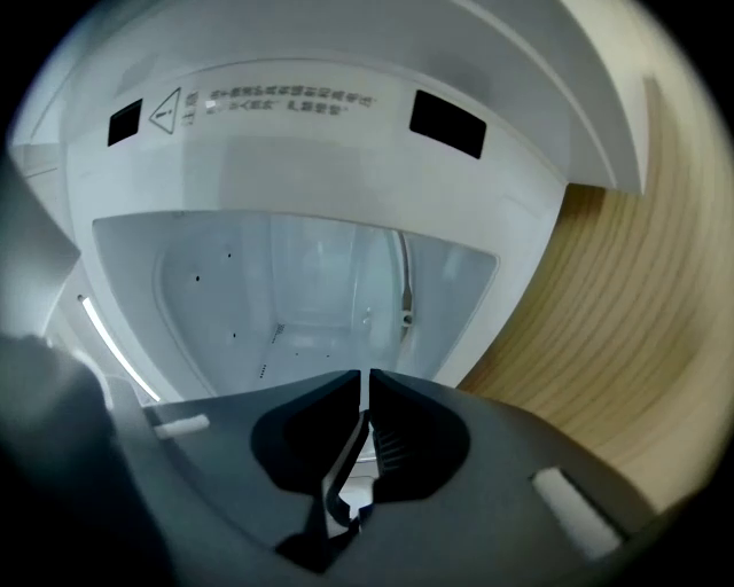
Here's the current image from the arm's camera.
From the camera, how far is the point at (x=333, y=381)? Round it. 3 inches
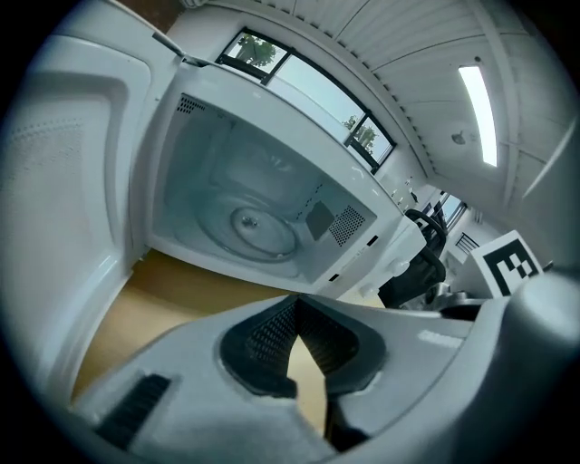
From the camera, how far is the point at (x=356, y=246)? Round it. 8 inches
